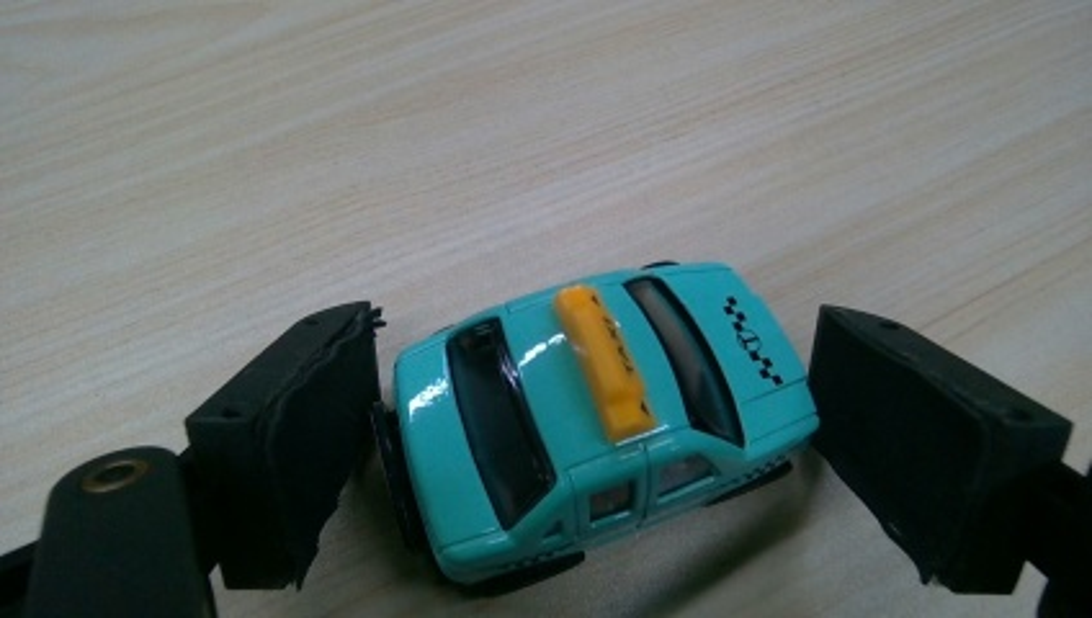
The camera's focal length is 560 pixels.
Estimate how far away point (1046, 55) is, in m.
0.158
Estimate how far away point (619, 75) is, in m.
0.149
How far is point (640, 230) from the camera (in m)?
0.126
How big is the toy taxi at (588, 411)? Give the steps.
Actual size ≈ 6.1 cm
Opposite edges: (393, 495), (781, 329)
Size in pixels = √((781 - 393)² + (495 - 329)²) = 422 px
